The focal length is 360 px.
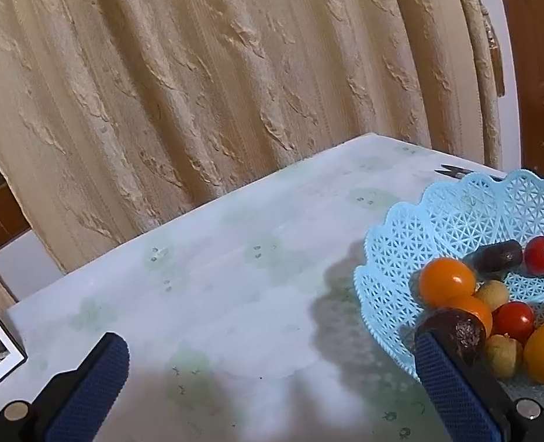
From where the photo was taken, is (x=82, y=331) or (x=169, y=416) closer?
(x=169, y=416)

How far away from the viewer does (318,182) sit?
0.477 m

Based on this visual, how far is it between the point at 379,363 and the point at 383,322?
42 mm

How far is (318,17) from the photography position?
0.680 m

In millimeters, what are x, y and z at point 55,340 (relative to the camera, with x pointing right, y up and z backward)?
(-263, -143, -360)

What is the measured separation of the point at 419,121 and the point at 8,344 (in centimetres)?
92.8

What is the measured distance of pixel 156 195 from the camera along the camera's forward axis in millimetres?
732

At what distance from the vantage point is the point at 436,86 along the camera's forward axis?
0.804m

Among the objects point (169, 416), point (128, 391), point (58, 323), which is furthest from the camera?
point (58, 323)

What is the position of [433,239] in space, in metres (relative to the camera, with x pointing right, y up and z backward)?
(0.131, -0.015, -0.272)

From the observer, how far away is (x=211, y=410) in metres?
0.229

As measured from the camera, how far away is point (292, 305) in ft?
0.983

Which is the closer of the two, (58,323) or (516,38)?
(58,323)

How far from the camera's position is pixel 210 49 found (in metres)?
0.642

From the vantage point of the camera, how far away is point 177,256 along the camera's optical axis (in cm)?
43.0

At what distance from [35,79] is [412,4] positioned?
84.7cm

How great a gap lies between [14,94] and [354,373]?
69.5 centimetres

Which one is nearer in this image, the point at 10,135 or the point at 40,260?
the point at 10,135

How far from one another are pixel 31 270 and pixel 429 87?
1.067 m

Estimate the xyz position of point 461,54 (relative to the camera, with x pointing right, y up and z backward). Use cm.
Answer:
(48.7, 43.2, -76.0)

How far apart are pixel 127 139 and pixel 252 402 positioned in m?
0.589

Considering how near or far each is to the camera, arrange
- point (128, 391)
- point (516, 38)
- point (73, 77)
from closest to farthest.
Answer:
1. point (128, 391)
2. point (73, 77)
3. point (516, 38)

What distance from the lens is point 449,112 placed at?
822 millimetres
